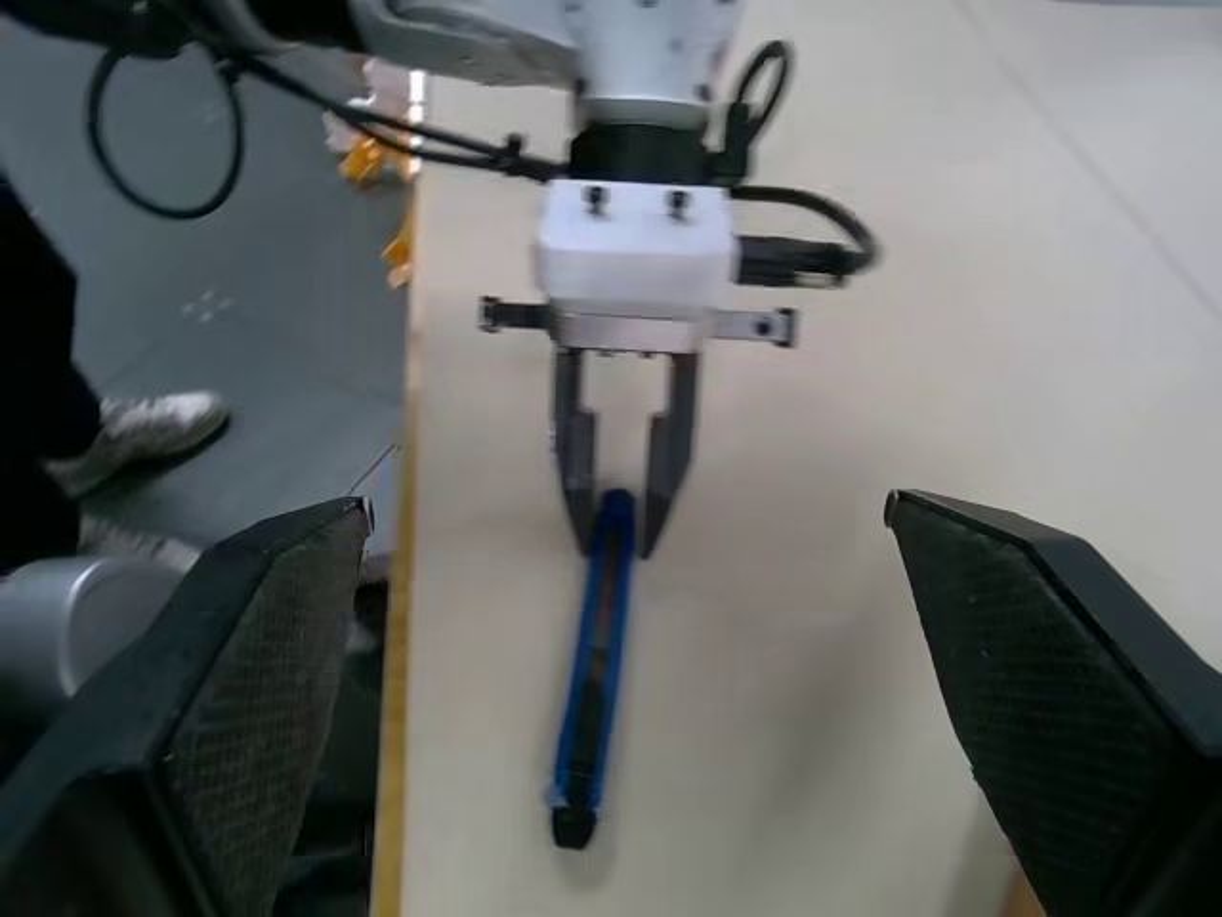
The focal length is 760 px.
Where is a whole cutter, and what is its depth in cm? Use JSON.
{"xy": [592, 669], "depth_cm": 23.4}
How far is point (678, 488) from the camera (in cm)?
25.4
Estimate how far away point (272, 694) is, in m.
0.071
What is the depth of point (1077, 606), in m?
0.067
